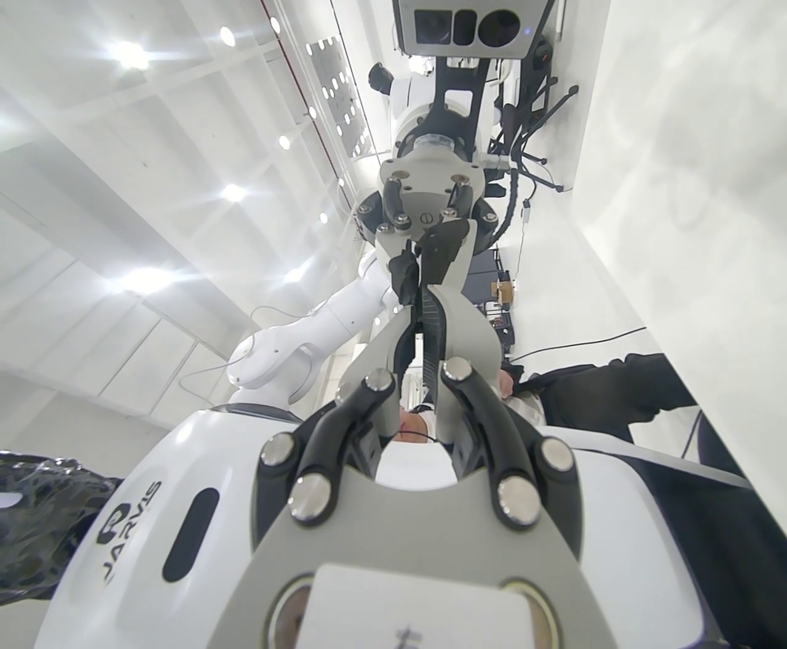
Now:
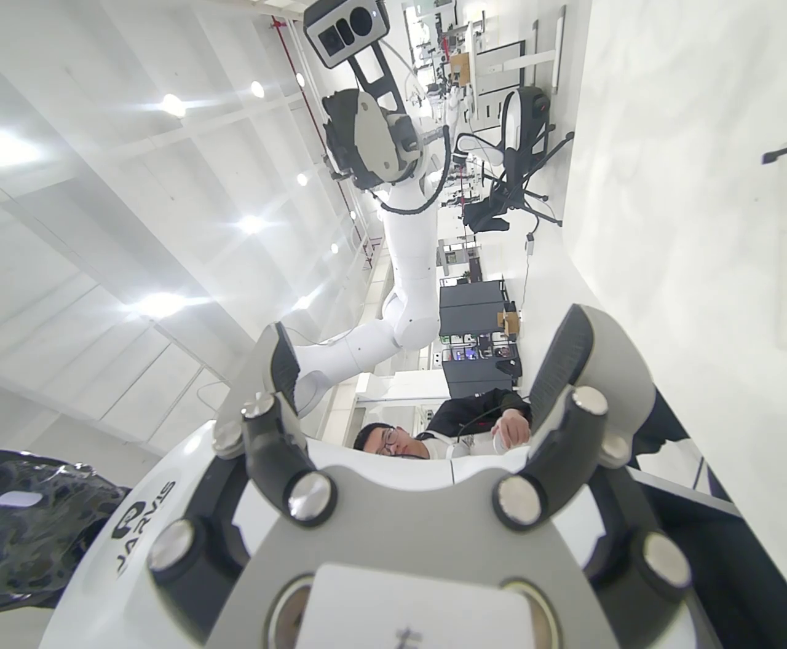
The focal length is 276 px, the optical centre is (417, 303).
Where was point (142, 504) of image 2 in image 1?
[127, 506]
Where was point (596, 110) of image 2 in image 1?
[623, 51]
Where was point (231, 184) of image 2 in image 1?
[207, 148]
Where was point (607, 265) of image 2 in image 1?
[625, 240]
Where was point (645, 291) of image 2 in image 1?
[671, 271]
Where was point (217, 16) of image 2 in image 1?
out of view
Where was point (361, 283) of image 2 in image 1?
[353, 254]
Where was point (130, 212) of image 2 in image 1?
[100, 182]
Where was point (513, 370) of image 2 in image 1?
[505, 339]
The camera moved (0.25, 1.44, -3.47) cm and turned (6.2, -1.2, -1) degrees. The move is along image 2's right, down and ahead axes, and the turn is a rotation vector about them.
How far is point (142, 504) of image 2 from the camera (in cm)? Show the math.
In image 1: (127, 506)
Lens distortion: small
With the camera's turn undone = (127, 506) rotated by (-6.2, 1.2, 1) degrees = (110, 545)
Parallax in y = 545 − 504 = 41 px
Pixels from centre = 545 − 303 = 242 px
Depth = (focal length × move down − pixels from centre × move ahead) ÷ parallax = (276 × 1.44 − 242 × (-3.47)) ÷ 41 = (397.44 − (-839.74)) ÷ 41 = 1237.18 ÷ 41 = 30.2 cm
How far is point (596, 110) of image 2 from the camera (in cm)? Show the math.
In image 1: (623, 51)
Lens distortion: small
With the camera's turn undone = (623, 51) rotated by (-6.2, 1.2, 1) degrees = (618, 101)
Parallax in x = 618 − 596 = 22 px
Pixels from centre = 618 − 417 = 201 px
Depth = (focal length × move right − pixels from centre × move ahead) ÷ parallax = (276 × 0.25 − 201 × (-3.47)) ÷ 22 = (69 − (-697.47)) ÷ 22 = 766.47 ÷ 22 = 34.8 cm
